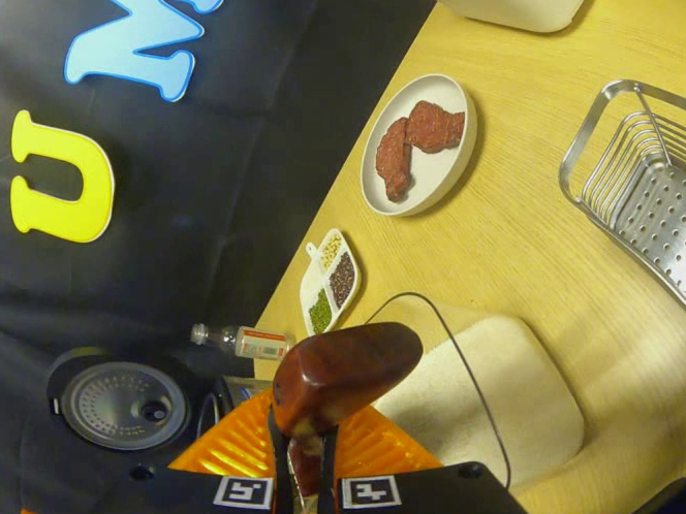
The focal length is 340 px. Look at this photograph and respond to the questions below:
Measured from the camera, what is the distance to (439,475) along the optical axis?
6.8cm

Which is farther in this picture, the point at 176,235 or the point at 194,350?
the point at 194,350

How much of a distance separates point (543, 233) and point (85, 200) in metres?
0.794

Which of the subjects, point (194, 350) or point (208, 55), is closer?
point (208, 55)

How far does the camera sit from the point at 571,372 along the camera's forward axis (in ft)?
0.564

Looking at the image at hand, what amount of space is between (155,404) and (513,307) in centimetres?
51.6

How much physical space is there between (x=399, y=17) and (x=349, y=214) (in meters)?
0.447

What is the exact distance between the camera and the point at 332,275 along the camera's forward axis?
1.693 feet

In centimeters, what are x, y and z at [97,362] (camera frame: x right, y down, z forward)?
(-34.1, 17.8, 35.1)

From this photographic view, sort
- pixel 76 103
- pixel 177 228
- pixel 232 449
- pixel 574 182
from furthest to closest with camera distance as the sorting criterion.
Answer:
pixel 177 228 > pixel 76 103 > pixel 574 182 > pixel 232 449

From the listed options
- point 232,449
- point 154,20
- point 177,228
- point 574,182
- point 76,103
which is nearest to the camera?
point 232,449

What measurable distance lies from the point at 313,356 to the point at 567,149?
26.2cm

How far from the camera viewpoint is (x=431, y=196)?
0.330m

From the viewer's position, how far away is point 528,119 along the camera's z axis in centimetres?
24.6

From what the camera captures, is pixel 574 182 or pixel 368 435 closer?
pixel 368 435

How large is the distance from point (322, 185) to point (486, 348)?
0.525m

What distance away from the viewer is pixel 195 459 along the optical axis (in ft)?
0.245

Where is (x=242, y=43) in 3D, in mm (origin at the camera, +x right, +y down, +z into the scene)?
(-165, -426, 447)

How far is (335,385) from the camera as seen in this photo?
0.240 feet

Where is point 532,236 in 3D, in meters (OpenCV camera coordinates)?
(0.154, -0.017, 0.235)

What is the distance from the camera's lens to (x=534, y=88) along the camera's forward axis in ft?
0.773

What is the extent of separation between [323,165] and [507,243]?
463mm

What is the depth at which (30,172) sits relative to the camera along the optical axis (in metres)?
0.469
